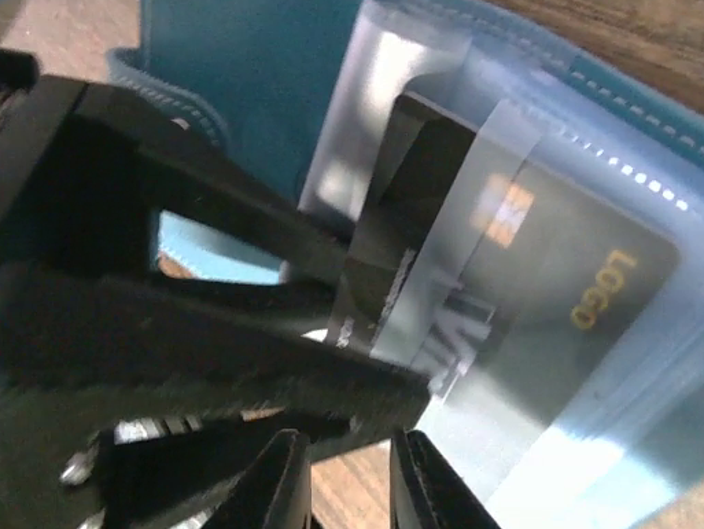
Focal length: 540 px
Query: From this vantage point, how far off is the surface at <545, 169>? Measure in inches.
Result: Its depth is about 3.3 inches.
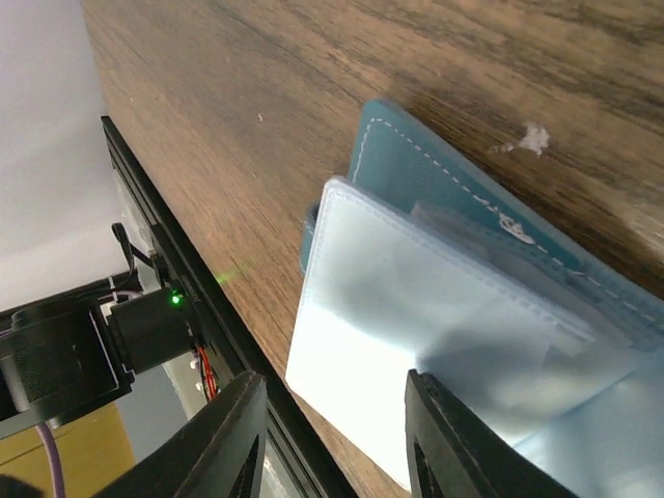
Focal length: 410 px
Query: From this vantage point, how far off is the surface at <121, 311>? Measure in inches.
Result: Its depth is about 12.9 inches.
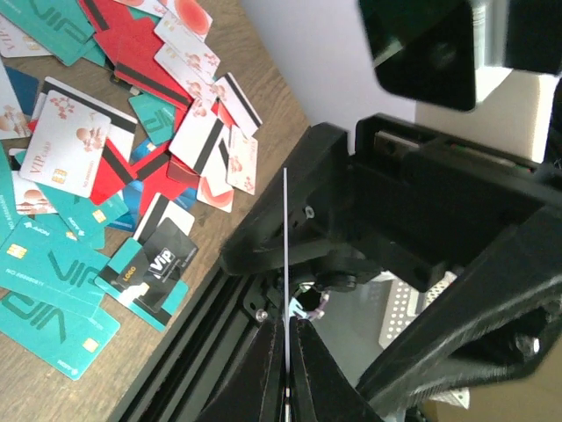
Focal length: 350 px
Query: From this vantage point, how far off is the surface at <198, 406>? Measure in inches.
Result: Its depth is about 14.0 inches.
